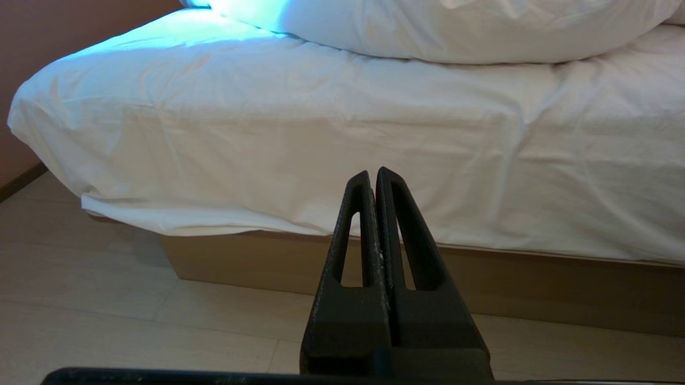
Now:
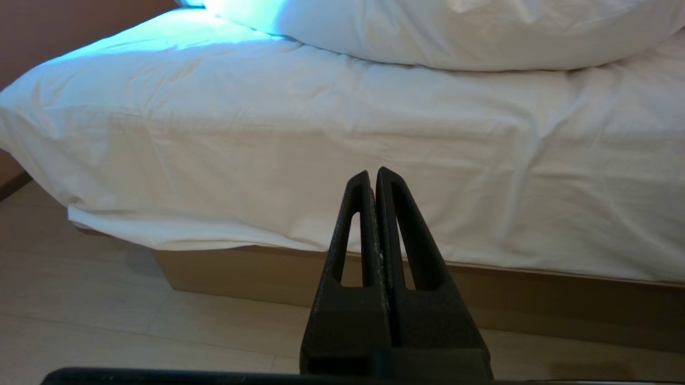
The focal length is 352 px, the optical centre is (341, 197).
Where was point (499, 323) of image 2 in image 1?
[493, 308]
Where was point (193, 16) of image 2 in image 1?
[200, 16]
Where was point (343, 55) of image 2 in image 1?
[344, 51]
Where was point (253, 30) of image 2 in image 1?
[258, 28]
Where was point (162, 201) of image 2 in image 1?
[172, 189]
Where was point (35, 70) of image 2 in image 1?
[52, 65]
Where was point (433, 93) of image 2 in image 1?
[427, 84]
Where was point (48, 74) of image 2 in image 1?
[65, 69]
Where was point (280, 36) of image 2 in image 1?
[284, 34]
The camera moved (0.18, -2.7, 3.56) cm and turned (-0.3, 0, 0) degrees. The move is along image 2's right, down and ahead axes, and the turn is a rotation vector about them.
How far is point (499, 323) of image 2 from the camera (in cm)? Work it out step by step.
Match in image 1: (493, 308)
Lens distortion: small
With the camera's turn undone = (493, 308) rotated by (0.3, 0, 0) degrees = (493, 306)
Shift in y = 306 - 323 = -17 px
Pixels from centre = 306 - 197 = 109 px
Depth = (focal length * move down - pixels from centre * move ahead) / shift = (352 * (-2.7) - 109 * 3.56) / (-17) = (-950.4 - 388.04) / (-17) = -1338.44 / (-17) = 78.7 cm
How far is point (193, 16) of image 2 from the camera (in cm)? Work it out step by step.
Match in image 1: (200, 16)
Lens distortion: small
With the camera's turn undone = (200, 16) rotated by (0.3, 0, 0) degrees = (200, 14)
Shift in x = 200 - 193 = 7 px, too small to triangulate
Depth by eye ≈ 91.9 cm
